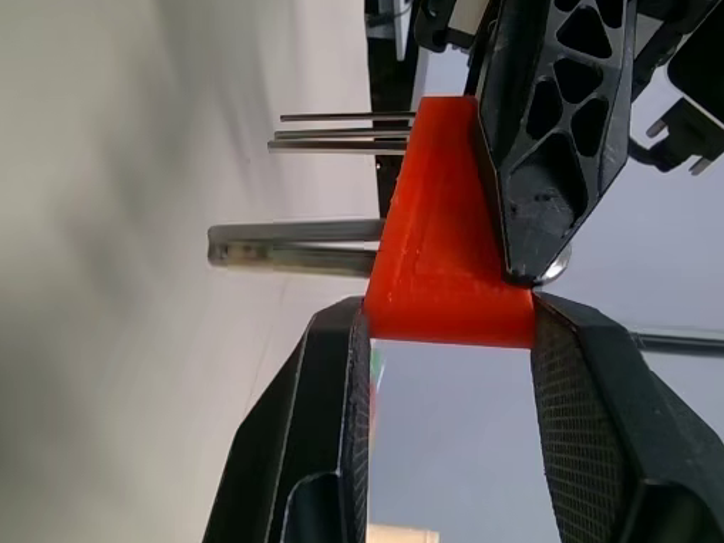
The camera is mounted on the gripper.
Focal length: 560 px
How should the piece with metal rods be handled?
Grip it firmly by its body and keep the protruding rods from hitting anything.

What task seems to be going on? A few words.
Possibly passing an object between grippers

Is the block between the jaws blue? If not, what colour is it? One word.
Red

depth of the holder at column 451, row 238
97 millimetres

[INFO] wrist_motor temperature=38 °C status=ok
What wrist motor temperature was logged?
38 °C

